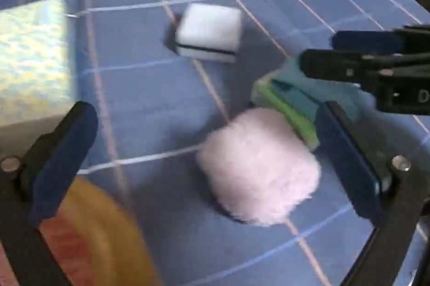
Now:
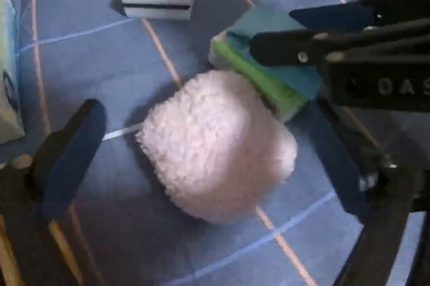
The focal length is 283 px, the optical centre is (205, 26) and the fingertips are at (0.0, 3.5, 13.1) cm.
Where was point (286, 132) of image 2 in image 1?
[313, 158]
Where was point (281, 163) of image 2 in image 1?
[307, 182]
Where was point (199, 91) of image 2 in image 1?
[248, 123]
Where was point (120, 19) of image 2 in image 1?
[174, 56]
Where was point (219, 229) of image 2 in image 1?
[254, 234]
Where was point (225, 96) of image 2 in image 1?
[269, 128]
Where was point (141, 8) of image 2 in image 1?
[193, 50]
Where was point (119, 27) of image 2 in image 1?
[173, 64]
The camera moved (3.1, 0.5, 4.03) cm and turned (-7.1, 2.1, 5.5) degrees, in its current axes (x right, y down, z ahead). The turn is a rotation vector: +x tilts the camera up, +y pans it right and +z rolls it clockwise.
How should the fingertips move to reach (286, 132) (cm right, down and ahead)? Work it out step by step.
In image 1: (313, 158)
Lens distortion: too large to triangulate
Estimated depth ~ 13.8 cm
Right of the camera ~ 4.3 cm
Down from the camera ~ 5.6 cm
From the fingertips = (right, down, depth) - fingertips = (4.3, 5.6, 13.8) - (0.0, 3.5, 13.1) = (4.3, 2.1, 0.7) cm
Is that point where the fingertips would close? no
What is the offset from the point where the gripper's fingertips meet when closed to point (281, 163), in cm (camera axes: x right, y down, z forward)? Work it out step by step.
In image 1: (307, 182)
Lens distortion: too large to triangulate
Estimated depth ~ 12.2 cm
Right of the camera ~ 3.7 cm
Down from the camera ~ 6.7 cm
From the fingertips = (right, down, depth) - fingertips = (3.7, 6.7, 12.2) - (0.0, 3.5, 13.1) = (3.7, 3.2, -0.9) cm
Is that point where the fingertips would close? no
